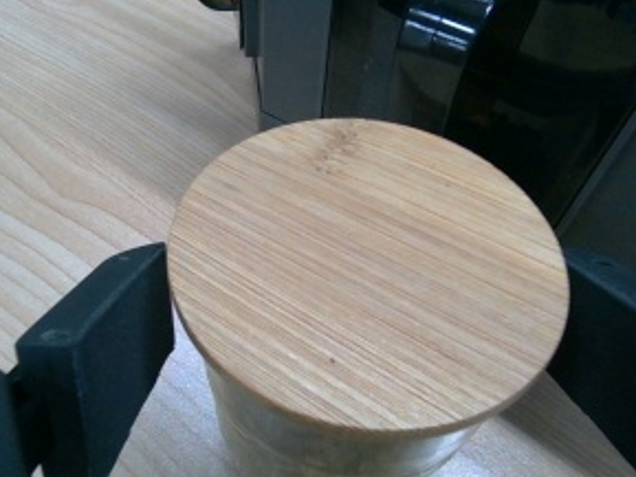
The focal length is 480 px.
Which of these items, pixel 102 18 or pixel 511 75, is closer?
pixel 511 75

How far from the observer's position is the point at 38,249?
0.181 metres

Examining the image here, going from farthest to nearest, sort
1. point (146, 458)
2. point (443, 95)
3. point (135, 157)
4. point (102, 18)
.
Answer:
point (102, 18) > point (135, 157) > point (146, 458) > point (443, 95)

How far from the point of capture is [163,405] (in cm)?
14.5

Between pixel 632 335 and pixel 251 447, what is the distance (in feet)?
0.204

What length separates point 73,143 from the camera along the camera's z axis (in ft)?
0.730

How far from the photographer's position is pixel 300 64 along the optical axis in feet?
0.517

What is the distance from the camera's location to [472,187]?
0.078 m

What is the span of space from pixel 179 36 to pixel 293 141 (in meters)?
0.251

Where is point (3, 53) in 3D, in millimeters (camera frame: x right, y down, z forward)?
(-181, -106, 270)

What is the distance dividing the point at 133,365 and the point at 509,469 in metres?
0.116

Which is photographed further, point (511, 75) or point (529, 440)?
point (529, 440)

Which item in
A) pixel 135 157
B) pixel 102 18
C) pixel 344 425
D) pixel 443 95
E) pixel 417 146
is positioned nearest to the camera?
pixel 344 425

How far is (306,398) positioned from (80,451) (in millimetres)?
35

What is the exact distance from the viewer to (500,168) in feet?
0.439

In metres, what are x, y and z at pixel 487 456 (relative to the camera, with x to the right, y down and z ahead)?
(0.051, 0.065, 0.142)

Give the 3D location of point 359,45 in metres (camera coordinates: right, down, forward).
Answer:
(0.012, -0.056, 0.138)

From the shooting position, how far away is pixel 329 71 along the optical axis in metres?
0.150

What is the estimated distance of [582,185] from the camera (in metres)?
0.122

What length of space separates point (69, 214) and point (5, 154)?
54mm

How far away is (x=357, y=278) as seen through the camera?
66mm

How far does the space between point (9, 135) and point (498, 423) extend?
242mm

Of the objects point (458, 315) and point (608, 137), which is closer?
point (458, 315)
